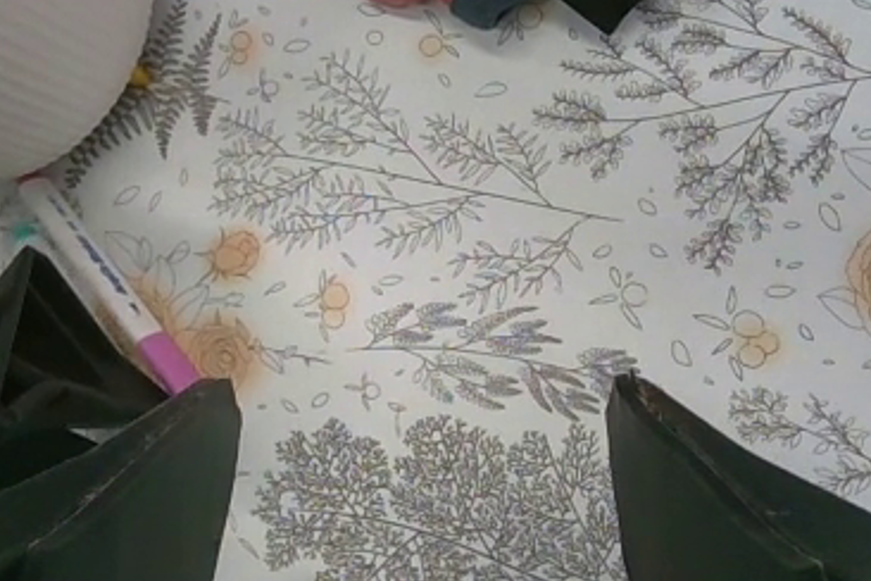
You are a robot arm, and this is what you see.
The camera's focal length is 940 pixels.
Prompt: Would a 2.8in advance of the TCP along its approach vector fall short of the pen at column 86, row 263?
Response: Yes

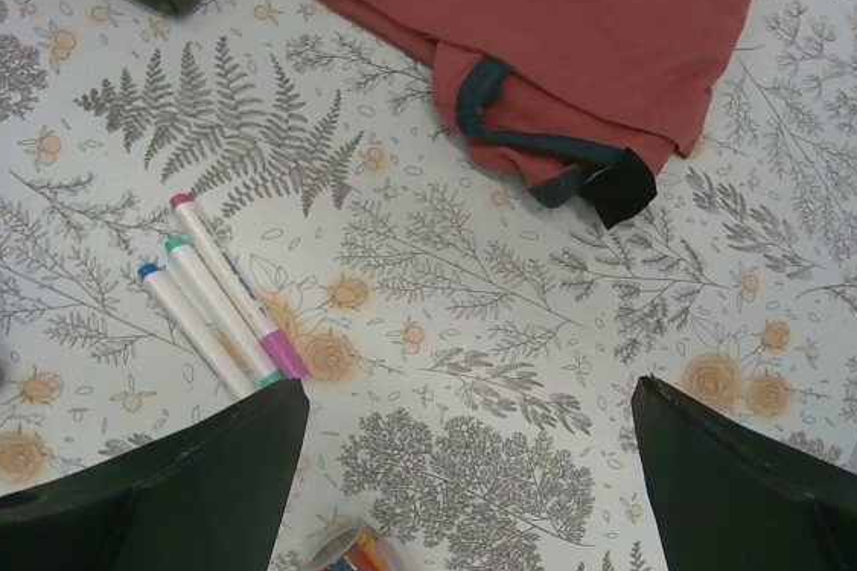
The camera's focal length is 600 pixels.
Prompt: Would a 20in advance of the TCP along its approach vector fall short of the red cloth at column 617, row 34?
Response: No

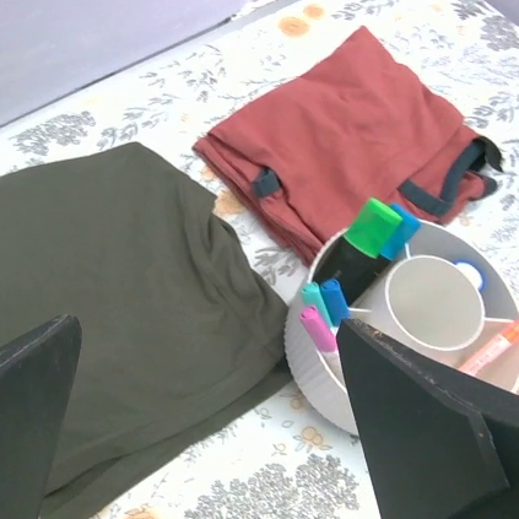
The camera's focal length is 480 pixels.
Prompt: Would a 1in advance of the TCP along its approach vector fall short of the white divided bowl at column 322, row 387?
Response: Yes

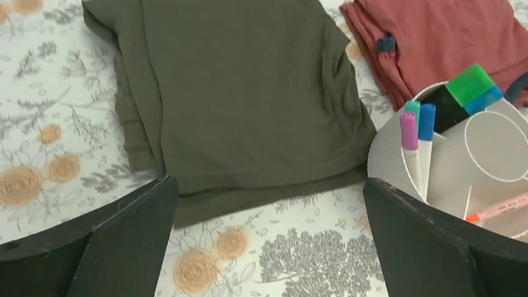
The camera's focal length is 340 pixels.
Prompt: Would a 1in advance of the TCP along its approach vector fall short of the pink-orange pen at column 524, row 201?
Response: Yes

